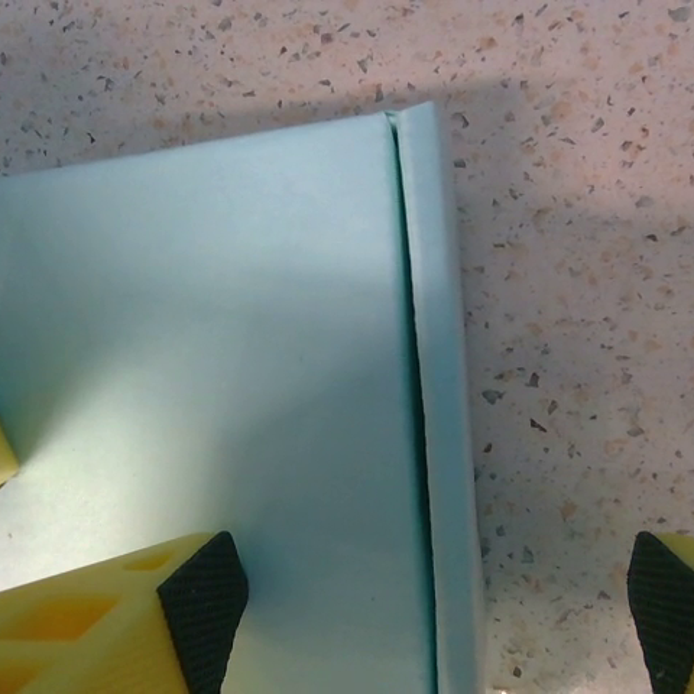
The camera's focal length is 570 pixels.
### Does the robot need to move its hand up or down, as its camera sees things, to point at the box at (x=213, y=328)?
up

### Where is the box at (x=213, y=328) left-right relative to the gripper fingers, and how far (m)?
left 0.040

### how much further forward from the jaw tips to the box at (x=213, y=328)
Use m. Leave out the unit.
0.024

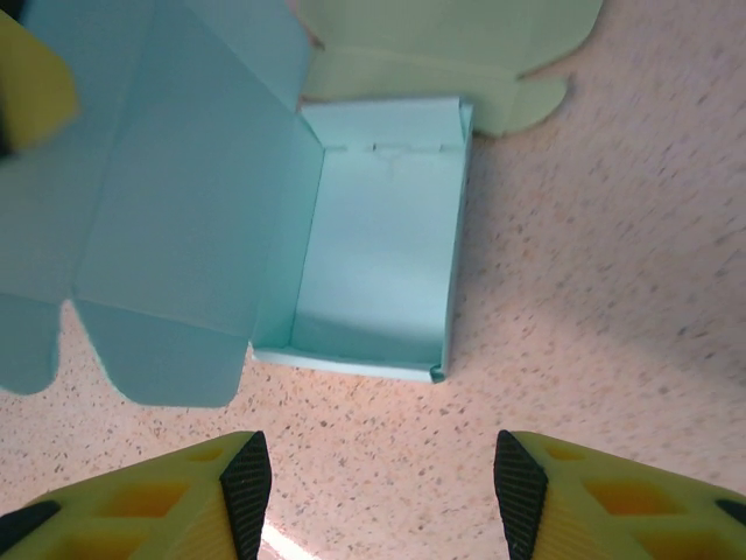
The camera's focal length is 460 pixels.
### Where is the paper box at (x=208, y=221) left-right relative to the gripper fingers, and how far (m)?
left 0.078

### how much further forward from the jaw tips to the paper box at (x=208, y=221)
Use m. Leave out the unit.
0.129

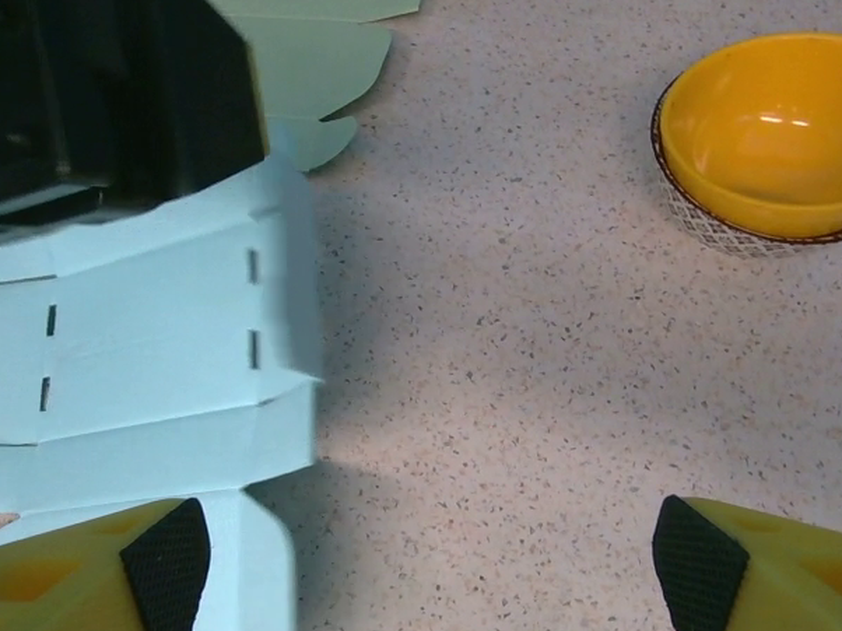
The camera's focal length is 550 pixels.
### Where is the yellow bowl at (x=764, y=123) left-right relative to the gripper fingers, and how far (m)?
right 0.175

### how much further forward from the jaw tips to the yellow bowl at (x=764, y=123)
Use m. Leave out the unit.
0.232

